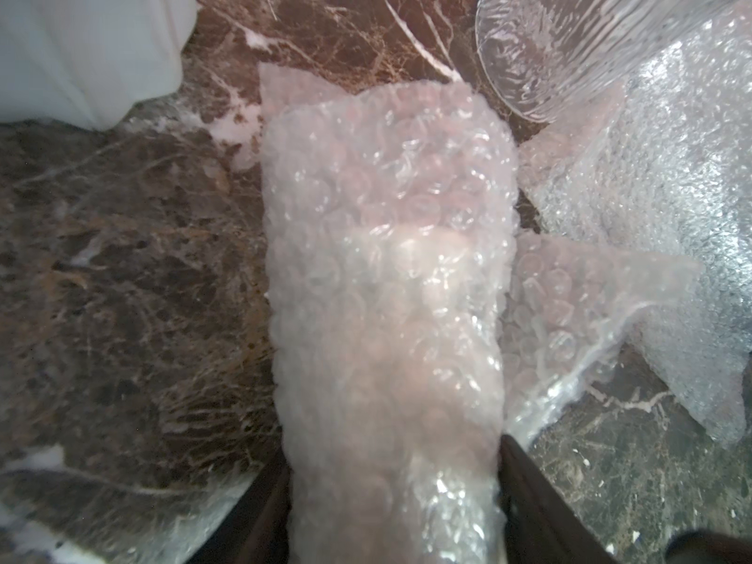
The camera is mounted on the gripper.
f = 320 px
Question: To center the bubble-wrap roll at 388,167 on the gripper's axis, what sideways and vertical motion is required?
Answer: Go 2 mm to the left and 75 mm up.

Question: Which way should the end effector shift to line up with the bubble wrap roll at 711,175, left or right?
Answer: Confirmed: right.

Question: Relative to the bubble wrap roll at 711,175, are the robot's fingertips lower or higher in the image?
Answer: The robot's fingertips are lower in the image.

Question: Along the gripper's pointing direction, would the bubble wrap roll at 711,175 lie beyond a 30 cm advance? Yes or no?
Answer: No.

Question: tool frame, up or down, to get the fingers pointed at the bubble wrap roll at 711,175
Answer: In the end effector's frame, the vertical direction toward the bubble wrap roll at 711,175 is up.

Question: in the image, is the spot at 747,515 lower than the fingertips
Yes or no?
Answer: Yes.

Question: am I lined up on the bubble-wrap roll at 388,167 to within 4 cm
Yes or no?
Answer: No.

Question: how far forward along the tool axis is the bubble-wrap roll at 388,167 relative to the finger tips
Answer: That'd be 18 mm.

